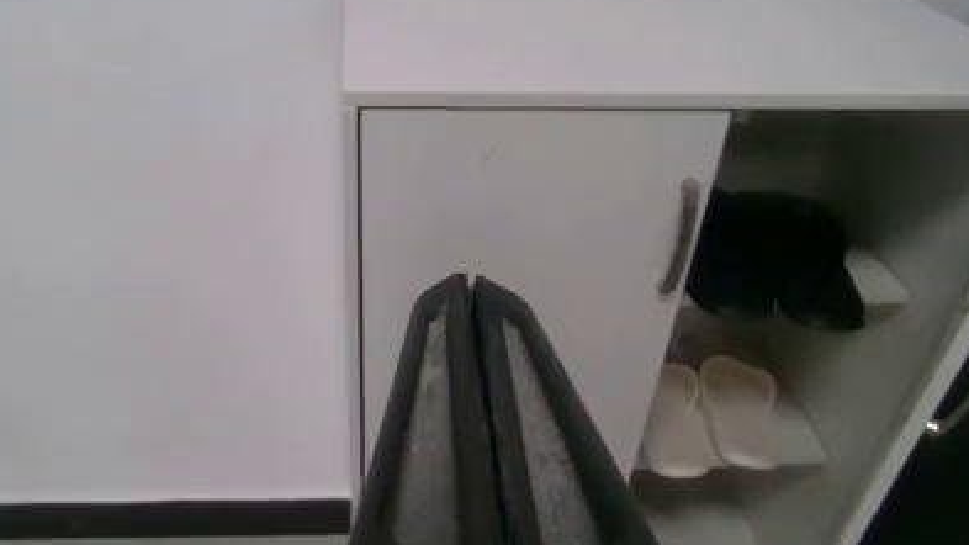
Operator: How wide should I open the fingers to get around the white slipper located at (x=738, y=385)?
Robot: 67 mm
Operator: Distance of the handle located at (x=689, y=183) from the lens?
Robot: 499 mm
